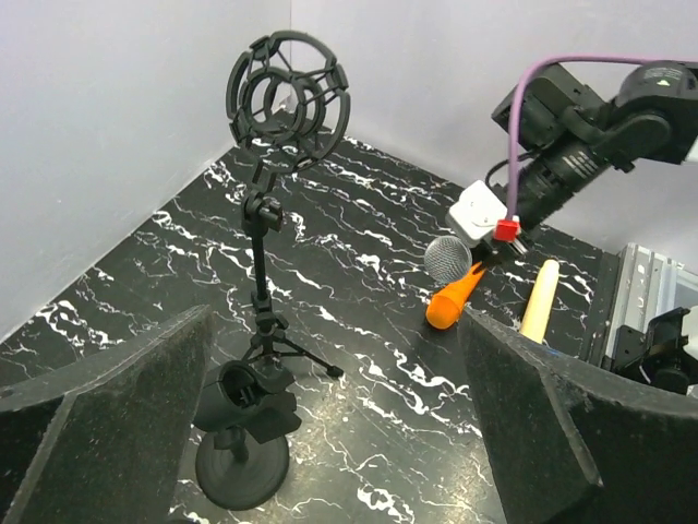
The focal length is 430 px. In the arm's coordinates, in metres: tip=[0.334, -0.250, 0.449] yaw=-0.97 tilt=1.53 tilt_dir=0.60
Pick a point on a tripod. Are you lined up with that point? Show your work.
Tripod: at (263, 213)
Going straight down, the gripper lands at: (303, 508)
Gap right in the picture ≈ -0.051 m
Gap up in the picture ≈ 0.165 m
Picture right, in the arm's axes = (cos(yaw), sin(yaw)) = (cos(-0.97), sin(-0.97)) = (0.565, -0.825)
Picture up, in the arm's axes = (-sin(yaw), cos(yaw)) = (0.825, 0.565)
Move = gap right × picture right + gap up × picture up = -0.051 × (0.565, -0.825) + 0.165 × (0.825, 0.565) = (0.107, 0.135) m
Goal = tip + move = (0.334, -0.250) + (0.107, 0.135) = (0.441, -0.115) m
Length of the move = √(0.107² + 0.135²) = 0.172 m
Lined up (within 0.02 m)? 0.172 ≥ 0.02, so no
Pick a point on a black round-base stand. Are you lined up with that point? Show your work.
Black round-base stand: at (241, 472)
Going straight down, the gripper lands at: (303, 508)
Gap right in the picture ≈ -0.074 m
Gap up in the picture ≈ 0.033 m
Picture right, in the arm's axes = (cos(yaw), sin(yaw)) = (cos(-0.97), sin(-0.97)) = (0.565, -0.825)
Picture up, in the arm's axes = (-sin(yaw), cos(yaw)) = (0.825, 0.565)
Move = gap right × picture right + gap up × picture up = -0.074 × (0.565, -0.825) + 0.033 × (0.825, 0.565) = (-0.015, 0.080) m
Goal = tip + move = (0.334, -0.250) + (-0.015, 0.080) = (0.319, -0.170) m
Length of the move = √((-0.015)² + 0.080²) = 0.081 m
Lined up (within 0.02 m)? 0.081 ≥ 0.02, so no
